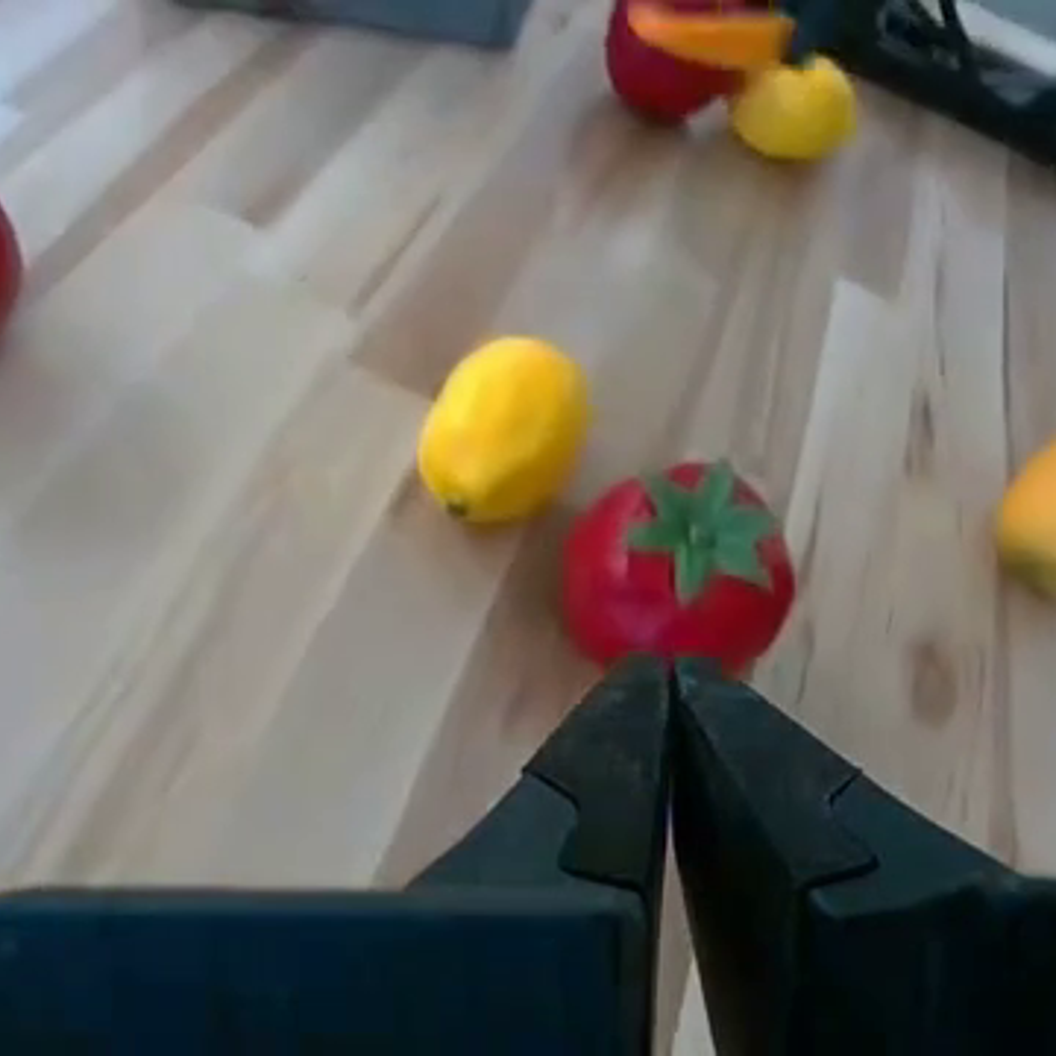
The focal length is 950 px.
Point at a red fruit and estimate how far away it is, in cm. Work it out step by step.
Location: (676, 558)
Opposite edges: (564, 569), (790, 569)
Span in pixels = 790 − 564 = 226 px
Physical span ≈ 6.3 cm
Depth = focal length × physical span ÷ span in pixels = 950 × 6.3 ÷ 226 = 26.5 cm
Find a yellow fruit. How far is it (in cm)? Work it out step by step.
Location: (506, 423)
Opposite edges: (437, 397), (570, 464)
Span in pixels = √((570 − 437)² + (464 − 397)²) = 149 px
Physical span ≈ 4.6 cm
Depth = focal length × physical span ÷ span in pixels = 950 × 4.6 ÷ 149 = 29.3 cm
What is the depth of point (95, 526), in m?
0.275
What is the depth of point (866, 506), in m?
0.371
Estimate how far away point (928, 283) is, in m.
0.469
